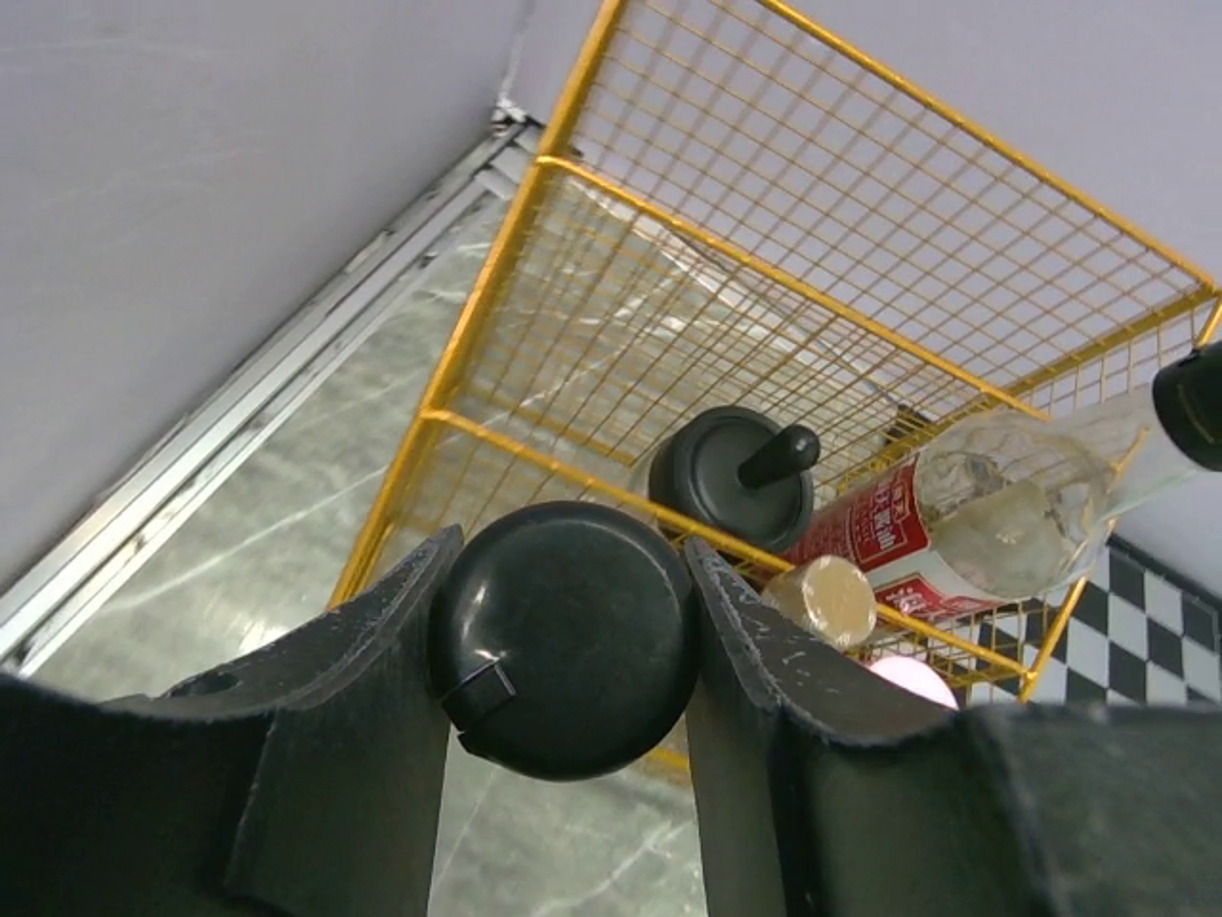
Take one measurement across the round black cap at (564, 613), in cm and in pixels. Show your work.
Real span ≈ 4.0 cm
Edge pixels: (564, 501), (564, 780)
Apparent span = 780 − 501 = 279 px
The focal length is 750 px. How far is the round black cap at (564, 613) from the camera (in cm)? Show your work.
Distance = focal length × real span ÷ apparent span = 750 × 4.0 ÷ 279 = 10.8 cm
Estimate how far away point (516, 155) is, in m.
0.505
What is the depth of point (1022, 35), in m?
0.352
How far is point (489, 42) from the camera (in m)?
0.435
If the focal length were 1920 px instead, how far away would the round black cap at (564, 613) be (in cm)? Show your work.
Distance = focal length × real span ÷ apparent span = 1920 × 4.0 ÷ 279 = 27.5 cm
